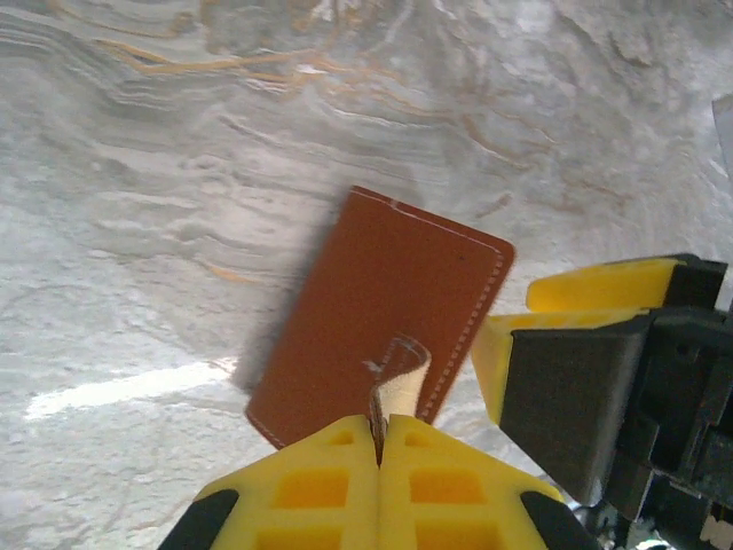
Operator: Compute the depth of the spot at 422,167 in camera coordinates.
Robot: Roughly 0.209 meters.
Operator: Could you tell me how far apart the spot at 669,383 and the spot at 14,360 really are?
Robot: Roughly 0.209 meters.
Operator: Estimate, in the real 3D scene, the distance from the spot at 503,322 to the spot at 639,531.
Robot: Roughly 0.362 meters.
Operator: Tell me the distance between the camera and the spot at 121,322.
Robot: Roughly 0.168 meters.
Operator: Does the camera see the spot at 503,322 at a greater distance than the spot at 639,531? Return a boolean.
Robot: False
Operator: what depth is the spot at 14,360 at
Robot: Roughly 0.156 meters.
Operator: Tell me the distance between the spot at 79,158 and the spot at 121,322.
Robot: Roughly 0.060 meters.
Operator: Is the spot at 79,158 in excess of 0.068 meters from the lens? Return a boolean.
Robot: True
